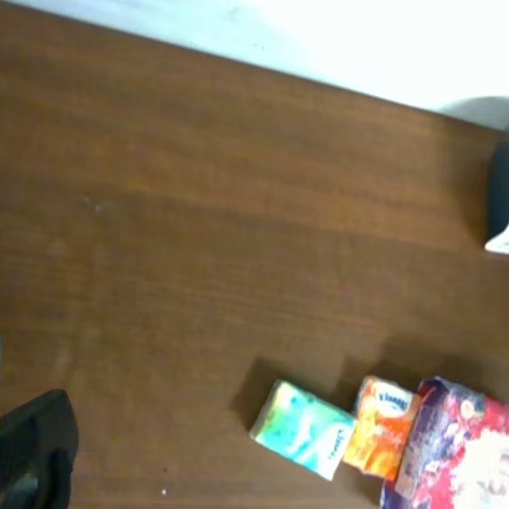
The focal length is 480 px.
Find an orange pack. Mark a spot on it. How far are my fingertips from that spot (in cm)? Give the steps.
Where the fingertips would meet: at (312, 413), depth ~ 9.5 cm
Orange pack: at (385, 412), depth ~ 42.1 cm
Ahead = object depth - fingertip depth = 42.1 - 9.5 = 32.6 cm
Right of the fingertips ~ 6.1 cm
Down from the fingertips ~ 11.4 cm
Total distance = sqrt(ahead**2 + right**2 + down**2) = sqrt(32.6**2 + 6.1**2 + 11.4**2) = 35.1 cm
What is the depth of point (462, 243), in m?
0.504
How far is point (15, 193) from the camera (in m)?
0.399
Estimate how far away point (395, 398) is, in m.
0.426
